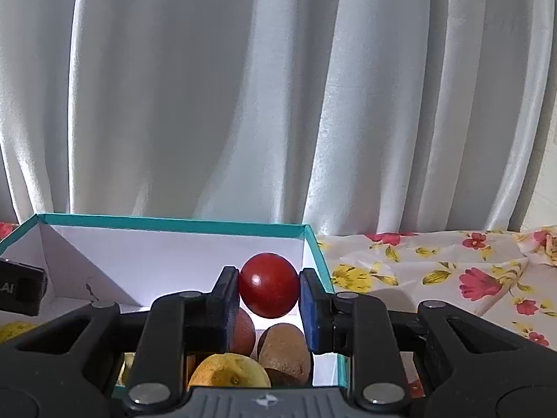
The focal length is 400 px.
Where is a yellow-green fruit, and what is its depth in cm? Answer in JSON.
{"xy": [218, 370], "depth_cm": 25.1}
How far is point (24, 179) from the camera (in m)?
0.500
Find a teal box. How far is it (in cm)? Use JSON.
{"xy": [129, 262], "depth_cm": 38.8}
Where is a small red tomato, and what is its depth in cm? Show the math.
Pixel: (268, 281)
Edges: (268, 253), (268, 318)
Size in pixels = 318 - 253 = 65 px
Physical size ≈ 2.3 cm
Depth = focal length * physical size / size in pixels = 400 * 2.3 / 65 = 14.2 cm
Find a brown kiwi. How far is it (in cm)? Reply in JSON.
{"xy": [283, 353], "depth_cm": 31.0}
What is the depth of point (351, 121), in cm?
52.7
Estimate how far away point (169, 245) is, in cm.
38.1
